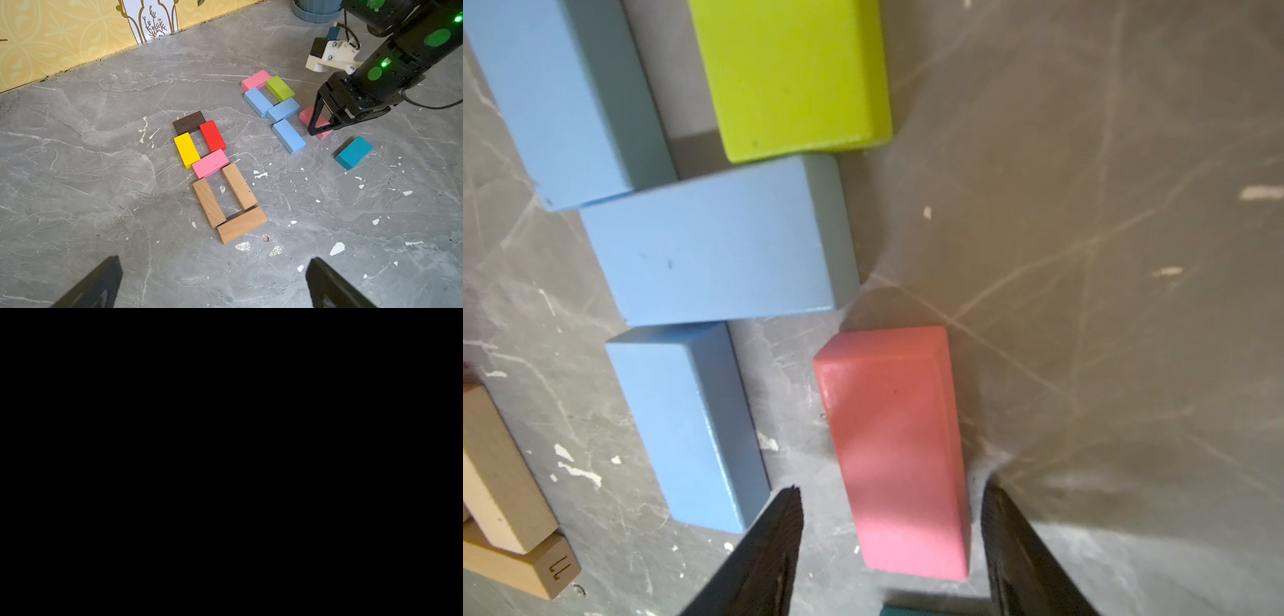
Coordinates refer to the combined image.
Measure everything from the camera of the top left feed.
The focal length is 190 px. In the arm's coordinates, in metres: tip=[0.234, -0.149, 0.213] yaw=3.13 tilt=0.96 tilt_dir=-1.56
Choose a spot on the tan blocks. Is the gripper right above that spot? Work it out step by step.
Tan blocks: at (239, 190)
Where the gripper would land: (214, 266)
Gap right in the image ≈ 0.042 m
Gap up in the image ≈ 0.101 m
Image right, in the arm's axes = (cos(yaw), sin(yaw)) = (cos(3.13), sin(3.13)) = (-1.000, 0.012)
Image up, in the arm's axes = (-sin(yaw), cos(yaw)) = (-0.012, -1.000)
Move = gap right × image right + gap up × image up = 0.042 × (-1.000, 0.012) + 0.101 × (-0.012, -1.000) = (-0.043, -0.100) m
Goal = tip + move = (0.234, -0.149) + (-0.043, -0.100) = (0.191, -0.249) m
Length of the move = √((-0.043)² + (-0.100)²) = 0.109 m
Lined up (within 0.02 m)? 0.109 ≥ 0.02, so no
